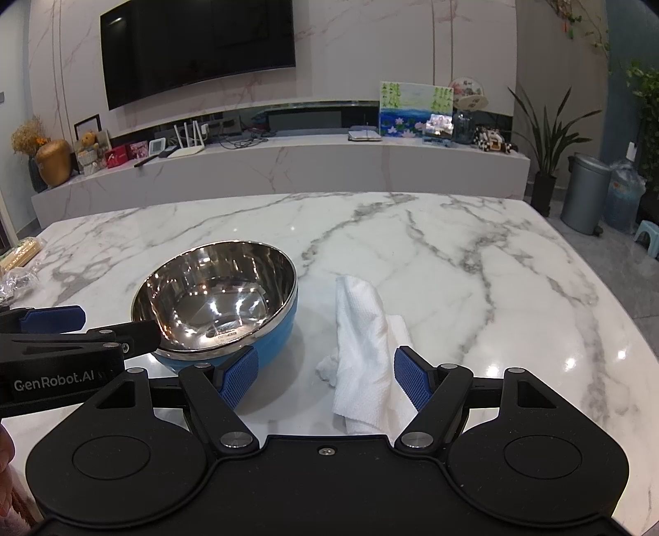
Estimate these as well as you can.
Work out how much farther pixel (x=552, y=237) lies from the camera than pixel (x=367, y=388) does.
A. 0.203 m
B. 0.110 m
A.
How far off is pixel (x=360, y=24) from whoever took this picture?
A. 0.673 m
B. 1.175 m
B.
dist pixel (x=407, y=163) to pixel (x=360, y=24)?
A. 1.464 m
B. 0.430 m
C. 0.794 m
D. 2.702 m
C.
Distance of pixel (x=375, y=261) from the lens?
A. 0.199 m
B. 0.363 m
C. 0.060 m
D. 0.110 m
B.
